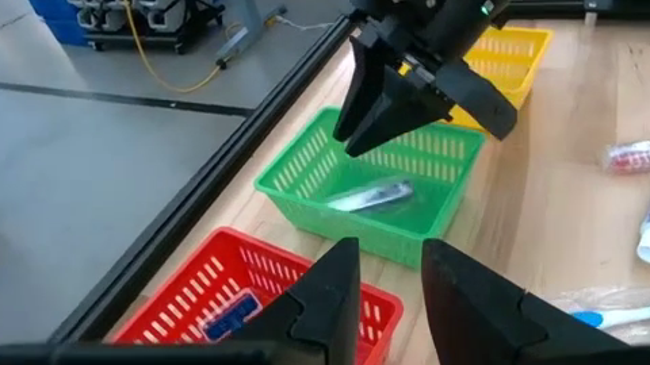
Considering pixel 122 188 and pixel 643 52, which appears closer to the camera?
pixel 643 52

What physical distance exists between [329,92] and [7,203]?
219.4 centimetres

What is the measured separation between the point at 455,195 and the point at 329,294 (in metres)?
0.236

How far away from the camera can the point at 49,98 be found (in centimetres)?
290.2

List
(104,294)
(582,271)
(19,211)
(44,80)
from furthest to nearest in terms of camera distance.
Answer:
1. (44,80)
2. (19,211)
3. (104,294)
4. (582,271)

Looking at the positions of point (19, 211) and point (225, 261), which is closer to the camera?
point (225, 261)

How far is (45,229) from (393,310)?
2073 mm

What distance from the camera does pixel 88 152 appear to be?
231.0cm

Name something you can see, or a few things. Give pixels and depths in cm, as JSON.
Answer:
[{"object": "red basket", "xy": [207, 304], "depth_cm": 31.6}, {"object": "silvery packet", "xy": [370, 195], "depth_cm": 37.1}]

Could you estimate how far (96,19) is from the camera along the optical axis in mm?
3199

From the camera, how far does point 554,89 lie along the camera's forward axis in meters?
0.434

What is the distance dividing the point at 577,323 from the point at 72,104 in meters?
3.164

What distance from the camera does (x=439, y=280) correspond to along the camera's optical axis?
8.7 cm

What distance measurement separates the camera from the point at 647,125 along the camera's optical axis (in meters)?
0.369

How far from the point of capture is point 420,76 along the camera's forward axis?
28.2 centimetres

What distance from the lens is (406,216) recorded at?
356mm

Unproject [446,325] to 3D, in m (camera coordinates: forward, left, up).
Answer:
(0.084, -0.024, -0.028)

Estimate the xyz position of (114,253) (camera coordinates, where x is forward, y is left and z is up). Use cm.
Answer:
(171.0, 79.7, -27.1)
